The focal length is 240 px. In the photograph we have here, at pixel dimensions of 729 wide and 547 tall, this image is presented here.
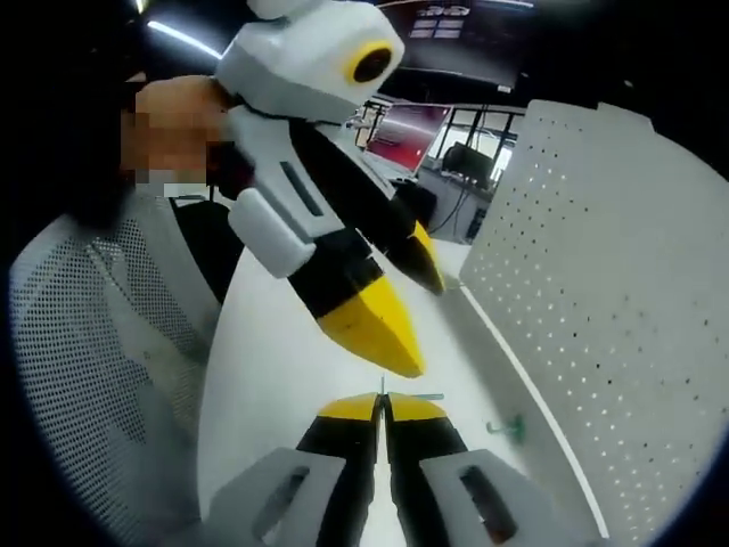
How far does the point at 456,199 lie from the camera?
2212mm

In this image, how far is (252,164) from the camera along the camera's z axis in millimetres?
59

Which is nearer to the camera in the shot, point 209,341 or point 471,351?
point 209,341

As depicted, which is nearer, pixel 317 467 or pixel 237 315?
pixel 317 467

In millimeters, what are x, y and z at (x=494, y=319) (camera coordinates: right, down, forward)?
(182, 63, 344)

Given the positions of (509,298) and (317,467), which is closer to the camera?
(317,467)

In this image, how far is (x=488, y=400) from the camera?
0.235m

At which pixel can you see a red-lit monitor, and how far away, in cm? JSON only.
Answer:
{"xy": [399, 128], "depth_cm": 67.9}

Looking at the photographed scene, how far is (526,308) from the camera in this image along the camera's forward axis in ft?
0.947

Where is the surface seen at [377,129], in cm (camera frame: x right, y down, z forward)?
(-0.5, -56.8, 78.4)

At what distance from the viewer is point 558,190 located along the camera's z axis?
9.35 inches

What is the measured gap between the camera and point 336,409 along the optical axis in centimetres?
8.3

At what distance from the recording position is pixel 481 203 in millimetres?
1963

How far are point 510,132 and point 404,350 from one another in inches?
183.49

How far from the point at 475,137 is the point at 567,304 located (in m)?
4.872

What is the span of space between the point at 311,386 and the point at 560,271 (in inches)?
12.32

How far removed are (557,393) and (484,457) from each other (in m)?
0.272

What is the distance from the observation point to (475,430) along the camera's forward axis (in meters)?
0.199
